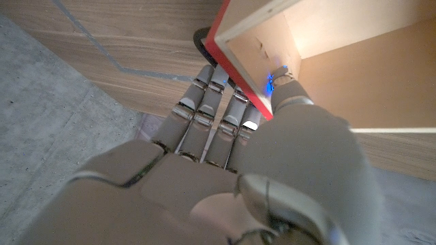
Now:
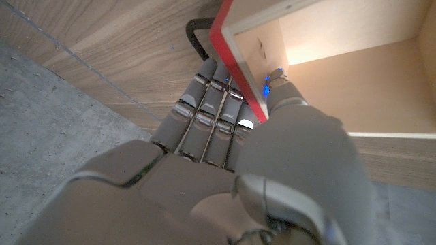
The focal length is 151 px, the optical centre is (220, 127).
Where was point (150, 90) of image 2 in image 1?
[116, 10]
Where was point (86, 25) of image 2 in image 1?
out of view
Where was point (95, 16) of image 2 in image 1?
out of view
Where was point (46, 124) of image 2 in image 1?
out of view
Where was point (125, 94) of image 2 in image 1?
[68, 14]
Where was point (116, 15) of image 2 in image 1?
out of view
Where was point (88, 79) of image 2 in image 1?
out of view
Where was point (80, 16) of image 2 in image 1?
out of view
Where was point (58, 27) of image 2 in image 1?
out of view
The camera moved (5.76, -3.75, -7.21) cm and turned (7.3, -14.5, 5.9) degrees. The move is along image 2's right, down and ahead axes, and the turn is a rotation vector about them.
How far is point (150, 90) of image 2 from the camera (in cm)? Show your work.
In image 1: (116, 10)
Lens distortion: small, but non-square pixels can throw off triangulation
Depth ≈ 36.1 cm
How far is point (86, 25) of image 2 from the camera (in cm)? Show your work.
In image 1: out of view, so can't triangulate
Depth ≈ 24.1 cm
